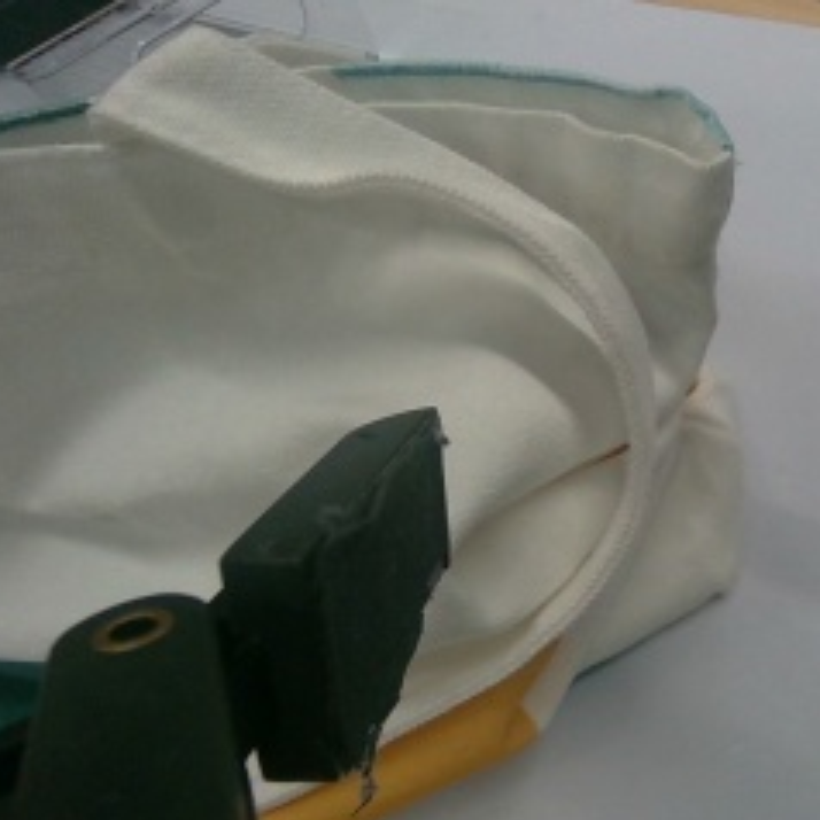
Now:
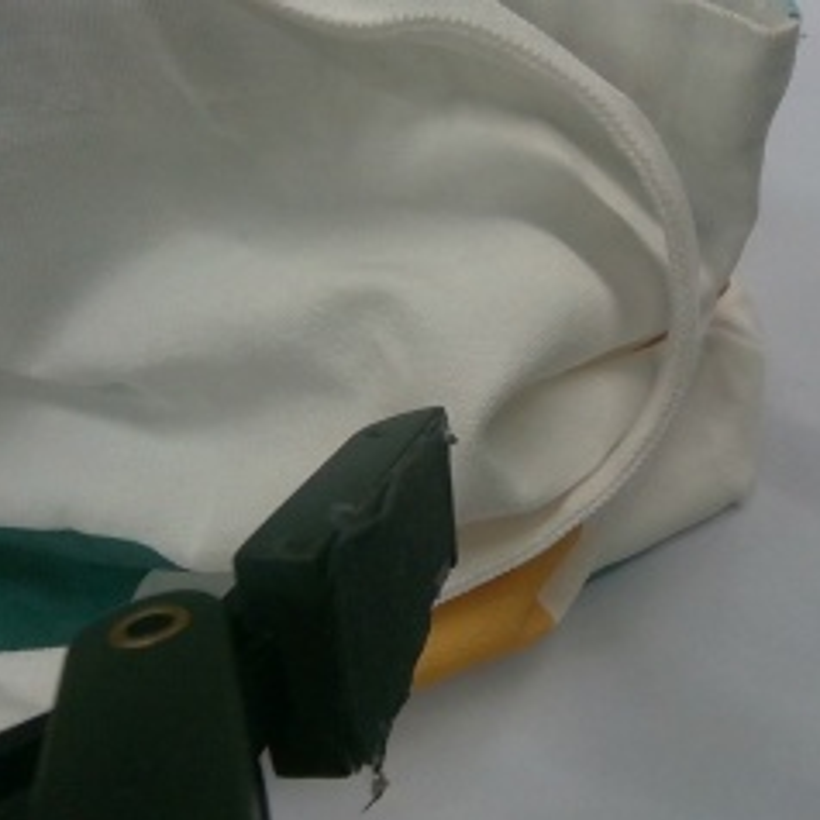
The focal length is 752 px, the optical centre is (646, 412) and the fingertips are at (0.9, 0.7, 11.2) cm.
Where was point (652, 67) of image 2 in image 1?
[600, 195]
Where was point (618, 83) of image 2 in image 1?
[567, 212]
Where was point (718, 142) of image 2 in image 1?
[668, 260]
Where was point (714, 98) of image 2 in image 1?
[660, 221]
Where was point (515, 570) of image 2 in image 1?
[491, 687]
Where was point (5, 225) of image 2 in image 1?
out of view
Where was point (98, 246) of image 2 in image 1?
[87, 385]
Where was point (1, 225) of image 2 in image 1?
out of view
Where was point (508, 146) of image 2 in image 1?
[471, 273]
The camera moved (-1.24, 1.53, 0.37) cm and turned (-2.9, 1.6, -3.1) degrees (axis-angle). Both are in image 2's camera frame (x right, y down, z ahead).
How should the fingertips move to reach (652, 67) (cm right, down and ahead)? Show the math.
Same point in image 1: (600, 195)
Lens distortion: small
Without the rotation = (600, 195) rotated by (2.9, -1.6, 3.1) degrees = (591, 150)
Shift in y = 150 − 67 = 83 px
Pixels from centre = 150 − 412 = -262 px
Depth = (focal length × move down − pixels from centre × move ahead) / shift = (752 × 1.53 − (-262) × 0.37) / 83 = (1150.56 − (-96.94)) / 83 = 1247.5 / 83 = 15.0 cm
Right of the camera = (x − centre x) × depth / focal length = (652 − 646) × 15.0 / 752 = 0.1 cm
Down from the camera = (y − centre y) × depth / focal length = (67 − 412) × 15.0 / 752 = -6.9 cm
From the fingertips = (right, down, depth) − fingertips = (0.1, -6.9, 15.0) − (0.9, 0.7, 11.2) = (-0.8, -7.6, 3.8) cm
Between the fingers? no
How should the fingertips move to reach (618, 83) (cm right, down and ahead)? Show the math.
Same point in image 1: (567, 212)
Lens distortion: small
Without the rotation = (567, 212) rotated by (2.9, -1.6, 3.1) degrees = (557, 165)
Shift in y = 165 − 83 = 82 px
Pixels from centre = 165 − 412 = -247 px
Depth = (focal length × move down − pixels from centre × move ahead) / shift = (752 × 1.53 − (-247) × 0.37) / 82 = (1150.56 − (-91.39)) / 82 = 1241.95 / 82 = 15.1 cm
Right of the camera = (x − centre x) × depth / focal length = (618 − 646) × 15.1 / 752 = -0.6 cm
Down from the camera = (y − centre y) × depth / focal length = (83 − 412) × 15.1 / 752 = -6.6 cm
From the fingertips = (right, down, depth) − fingertips = (-0.6, -6.6, 15.1) − (0.9, 0.7, 11.2) = (-1.5, -7.3, 3.9) cm
Between the fingers? no
